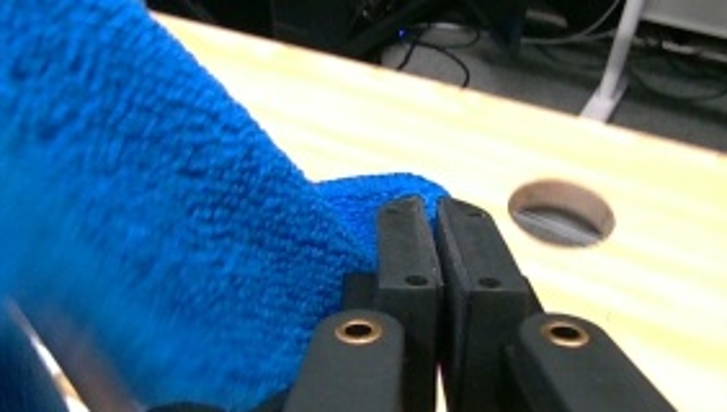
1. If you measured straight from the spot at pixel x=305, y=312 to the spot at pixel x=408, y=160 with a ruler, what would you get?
0.208 metres
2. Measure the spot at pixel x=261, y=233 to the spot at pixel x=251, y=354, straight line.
0.020 metres
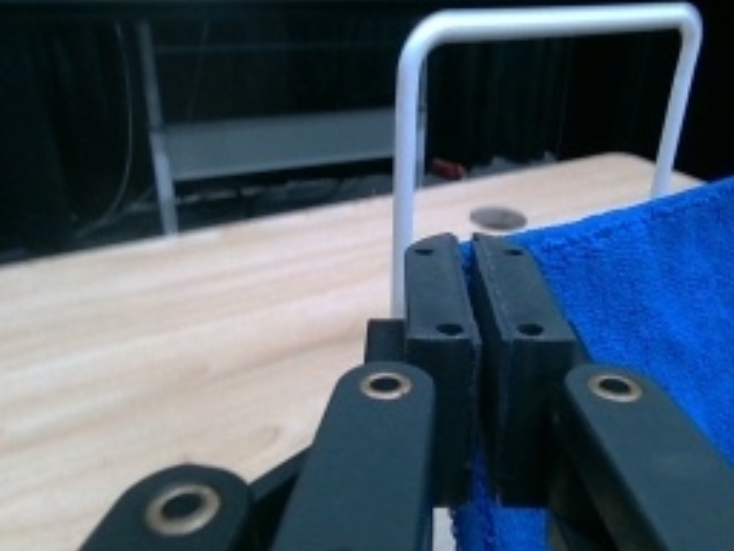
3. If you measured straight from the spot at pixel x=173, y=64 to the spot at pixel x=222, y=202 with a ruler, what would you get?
0.475 metres
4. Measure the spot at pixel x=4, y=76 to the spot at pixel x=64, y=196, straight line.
0.280 metres
